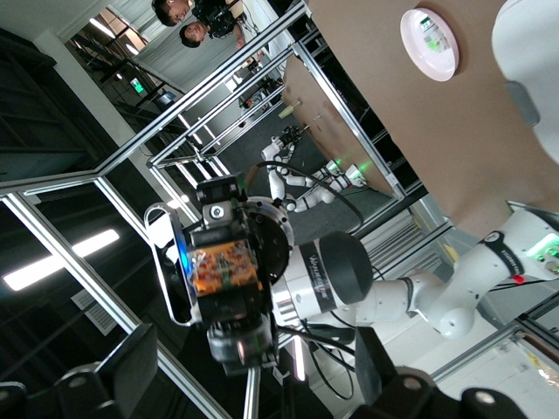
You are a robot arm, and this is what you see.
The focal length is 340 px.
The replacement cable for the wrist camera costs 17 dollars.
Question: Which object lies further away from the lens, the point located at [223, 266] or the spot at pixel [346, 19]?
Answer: spot at pixel [346, 19]

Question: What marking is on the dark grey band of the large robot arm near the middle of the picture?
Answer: White lettering

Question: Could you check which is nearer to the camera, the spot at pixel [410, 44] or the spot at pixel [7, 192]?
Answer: spot at pixel [410, 44]

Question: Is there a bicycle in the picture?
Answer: No

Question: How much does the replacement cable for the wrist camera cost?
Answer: The replacement cable costs 17 dollars.

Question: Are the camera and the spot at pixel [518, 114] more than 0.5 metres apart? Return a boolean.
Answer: true

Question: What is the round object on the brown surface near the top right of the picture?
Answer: A plate

